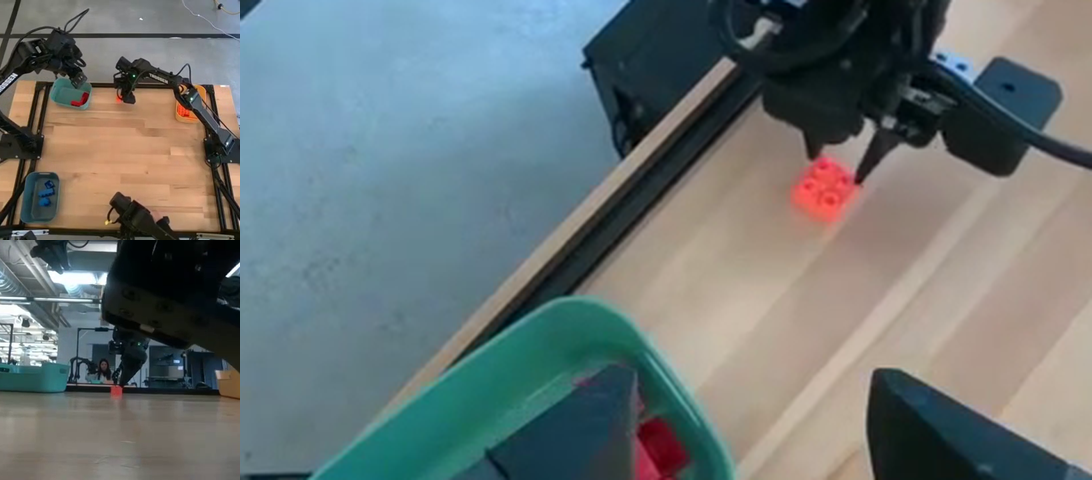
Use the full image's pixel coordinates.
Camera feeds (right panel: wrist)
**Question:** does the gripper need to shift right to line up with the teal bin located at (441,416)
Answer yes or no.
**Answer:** no

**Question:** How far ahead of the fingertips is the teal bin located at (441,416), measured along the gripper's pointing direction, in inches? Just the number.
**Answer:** 10.2

